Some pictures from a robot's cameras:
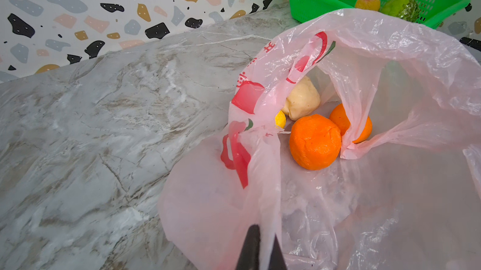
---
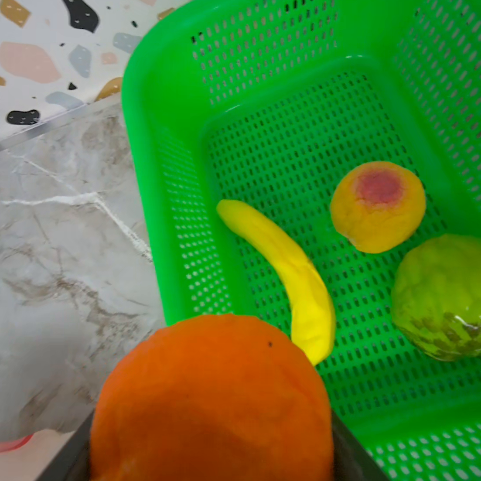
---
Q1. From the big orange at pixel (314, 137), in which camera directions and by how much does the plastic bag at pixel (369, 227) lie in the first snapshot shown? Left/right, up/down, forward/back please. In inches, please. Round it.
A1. right by 2 / down by 4 / back by 1

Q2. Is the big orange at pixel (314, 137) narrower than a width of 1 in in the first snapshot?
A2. no

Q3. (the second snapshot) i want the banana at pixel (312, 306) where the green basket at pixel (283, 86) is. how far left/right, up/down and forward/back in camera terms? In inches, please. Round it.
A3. left by 0 / up by 8 / forward by 3

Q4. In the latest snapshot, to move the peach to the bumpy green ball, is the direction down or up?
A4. down

